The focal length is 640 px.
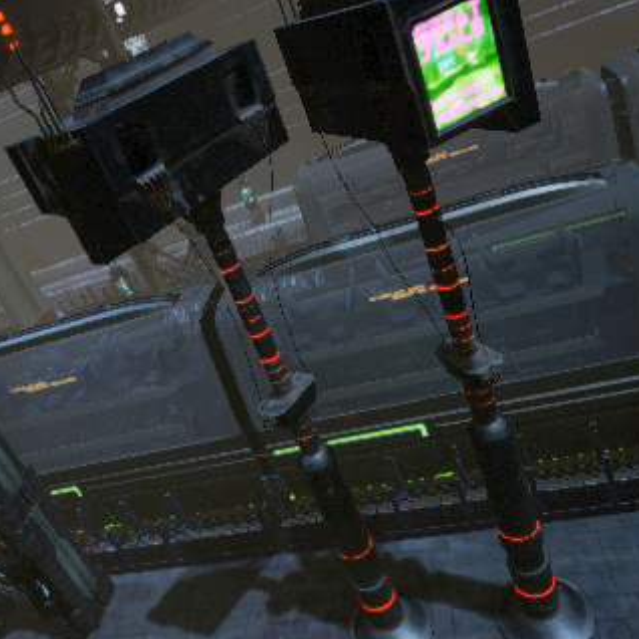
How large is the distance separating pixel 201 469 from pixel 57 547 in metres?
3.39

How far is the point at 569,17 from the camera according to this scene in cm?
3082

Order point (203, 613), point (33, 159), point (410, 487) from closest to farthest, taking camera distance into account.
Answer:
point (33, 159)
point (203, 613)
point (410, 487)

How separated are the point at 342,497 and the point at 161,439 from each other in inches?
273

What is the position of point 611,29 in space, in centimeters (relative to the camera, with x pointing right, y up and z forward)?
(1308, 1325, 3116)

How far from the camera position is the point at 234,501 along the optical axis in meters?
14.8

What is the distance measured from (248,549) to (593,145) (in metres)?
14.1

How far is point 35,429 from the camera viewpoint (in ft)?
55.6

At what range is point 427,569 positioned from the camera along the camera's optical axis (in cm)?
1181

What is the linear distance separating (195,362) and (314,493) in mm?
6243

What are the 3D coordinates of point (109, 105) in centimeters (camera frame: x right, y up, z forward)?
(-207, 208, 607)

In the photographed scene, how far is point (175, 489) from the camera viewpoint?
14.6 metres

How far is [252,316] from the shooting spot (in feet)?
26.4

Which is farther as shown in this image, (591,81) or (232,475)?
(591,81)

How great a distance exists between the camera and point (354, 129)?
266 inches

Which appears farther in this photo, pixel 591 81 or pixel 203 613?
pixel 591 81

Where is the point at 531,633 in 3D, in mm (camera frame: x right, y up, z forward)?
(3102, -4734, 10098)

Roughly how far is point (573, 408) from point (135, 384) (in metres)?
9.30

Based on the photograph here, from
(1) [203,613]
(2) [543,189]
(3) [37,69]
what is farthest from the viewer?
(3) [37,69]

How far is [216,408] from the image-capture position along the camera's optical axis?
16.1m

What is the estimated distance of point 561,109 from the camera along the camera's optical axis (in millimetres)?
30956

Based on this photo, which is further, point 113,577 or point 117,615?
point 113,577

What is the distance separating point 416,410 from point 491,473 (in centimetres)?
397
